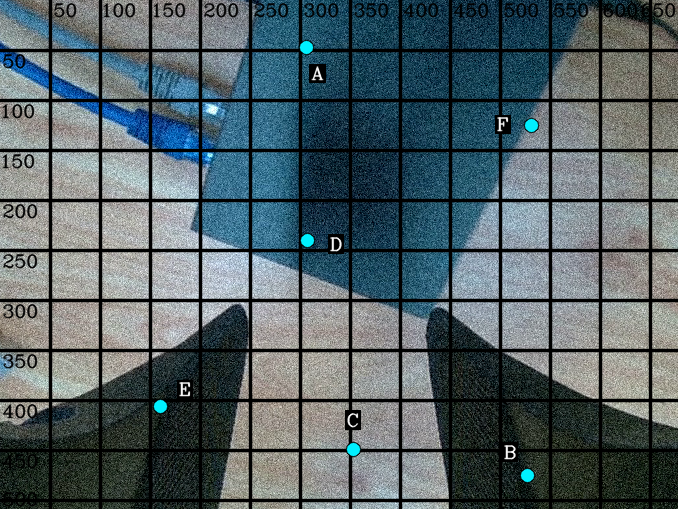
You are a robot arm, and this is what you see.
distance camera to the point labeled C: 25.7 cm
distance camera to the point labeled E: 8.1 cm
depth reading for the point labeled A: 16.9 cm
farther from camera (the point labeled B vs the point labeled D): The point labeled D
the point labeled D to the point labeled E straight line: 11.7 cm
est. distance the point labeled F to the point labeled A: 9.2 cm
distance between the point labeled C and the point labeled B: 19.8 cm
